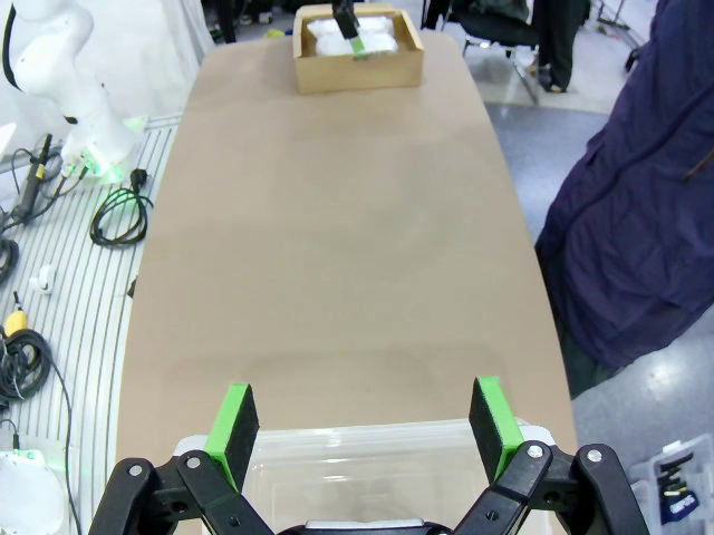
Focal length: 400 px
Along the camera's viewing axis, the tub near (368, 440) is 0.45 metres out.
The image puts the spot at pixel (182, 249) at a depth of 0.58 metres.
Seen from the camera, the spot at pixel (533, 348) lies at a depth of 0.50 metres.
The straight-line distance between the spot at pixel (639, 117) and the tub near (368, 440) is 0.54 metres.
